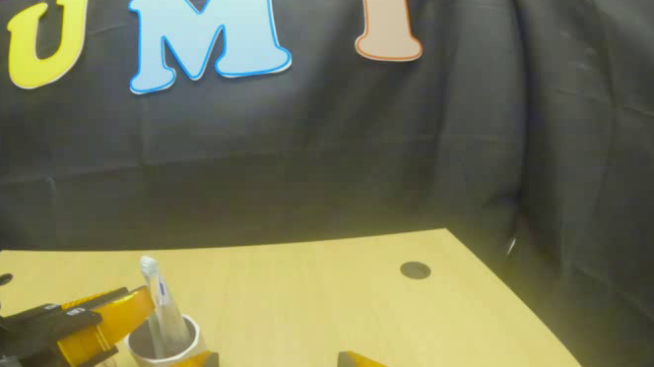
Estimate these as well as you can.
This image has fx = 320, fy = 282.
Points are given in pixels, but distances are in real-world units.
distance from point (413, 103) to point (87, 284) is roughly 752 mm
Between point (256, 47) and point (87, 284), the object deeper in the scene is point (256, 47).
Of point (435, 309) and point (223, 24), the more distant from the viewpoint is point (223, 24).
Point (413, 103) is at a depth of 638 mm.
